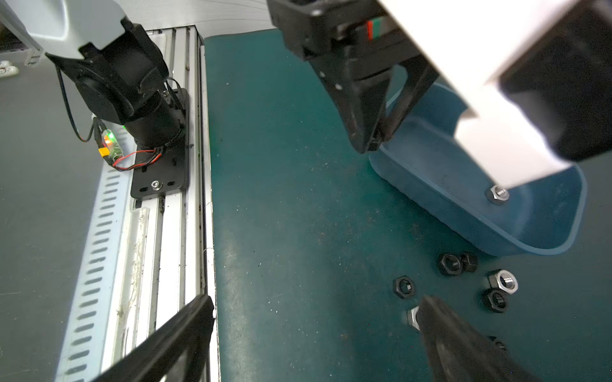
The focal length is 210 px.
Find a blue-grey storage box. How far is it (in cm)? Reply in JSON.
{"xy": [421, 162], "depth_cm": 34.6}
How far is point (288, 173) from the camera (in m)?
0.330
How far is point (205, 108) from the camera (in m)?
0.389
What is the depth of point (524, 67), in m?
0.057
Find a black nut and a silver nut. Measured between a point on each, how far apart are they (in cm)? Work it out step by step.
Black nut: at (449, 263), depth ≈ 26.9 cm
Silver nut: at (502, 280), depth ≈ 26.2 cm
Difference in the image plane ≈ 6.4 cm
Depth difference = 26.9 − 26.2 = 0.7 cm
Straight-line distance = √(difference in the image plane² + depth difference²) = √(6.4² + 0.7²) = 6.4 cm
